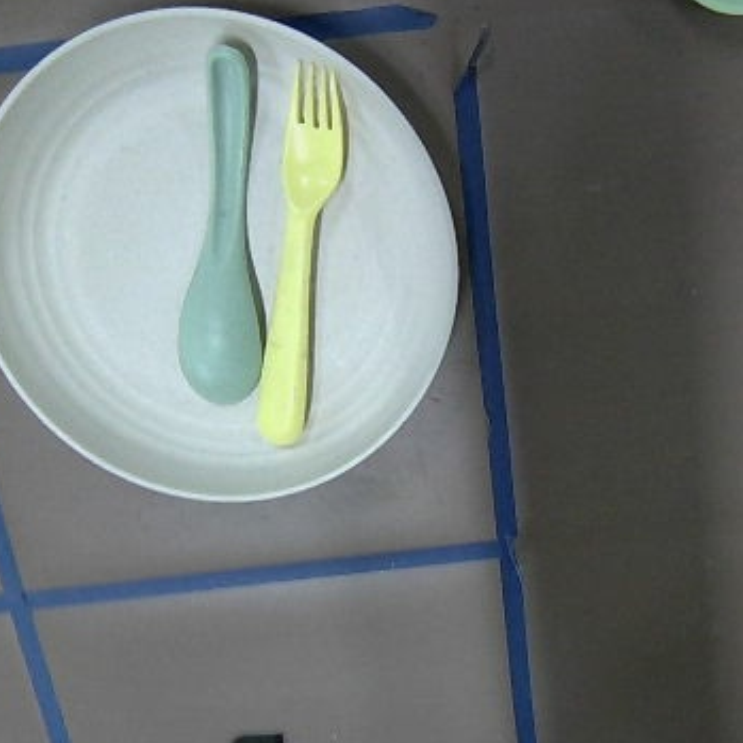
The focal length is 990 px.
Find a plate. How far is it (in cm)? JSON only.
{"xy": [90, 186], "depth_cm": 41.9}
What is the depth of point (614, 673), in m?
0.509
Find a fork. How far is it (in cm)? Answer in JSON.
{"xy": [314, 147], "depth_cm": 40.5}
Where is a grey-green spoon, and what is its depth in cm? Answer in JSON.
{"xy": [222, 314], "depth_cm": 43.1}
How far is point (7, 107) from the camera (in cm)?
38.8
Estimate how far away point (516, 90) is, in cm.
41.4
